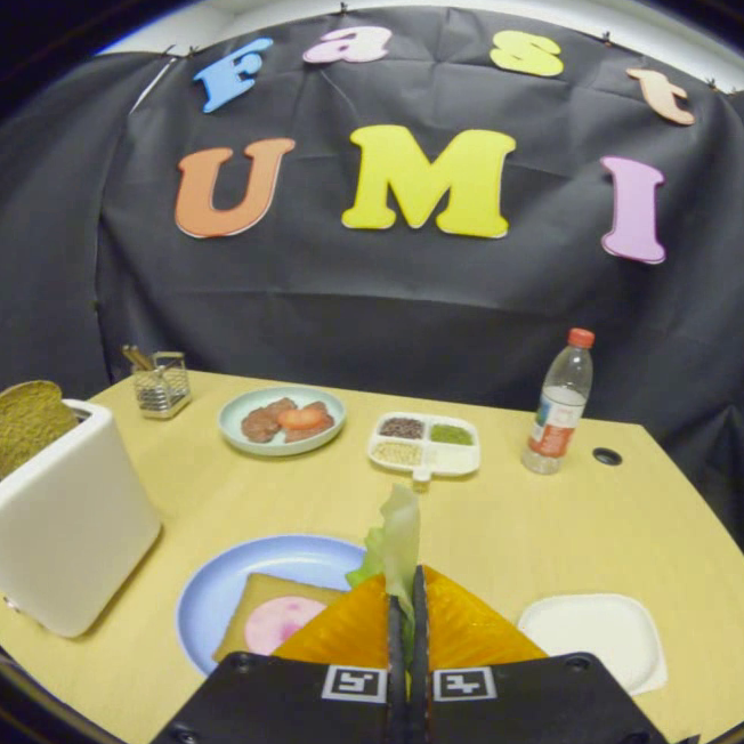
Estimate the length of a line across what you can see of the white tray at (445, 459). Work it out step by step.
True span: about 16.3 cm
Edge pixels: (369, 442), (479, 454)
Apparent span = sqrt((479 - 369)^2 + (454 - 442)^2) = 111 px
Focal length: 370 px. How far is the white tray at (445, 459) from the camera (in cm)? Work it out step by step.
Distance = focal length * true span / apparent span = 370 * 16.3 / 111 = 54.3 cm
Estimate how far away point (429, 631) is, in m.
0.090
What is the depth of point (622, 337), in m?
0.750
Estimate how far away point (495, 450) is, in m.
0.568
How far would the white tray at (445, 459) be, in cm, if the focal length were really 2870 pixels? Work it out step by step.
Distance = focal length * true span / apparent span = 2870 * 16.3 / 111 = 421.5 cm
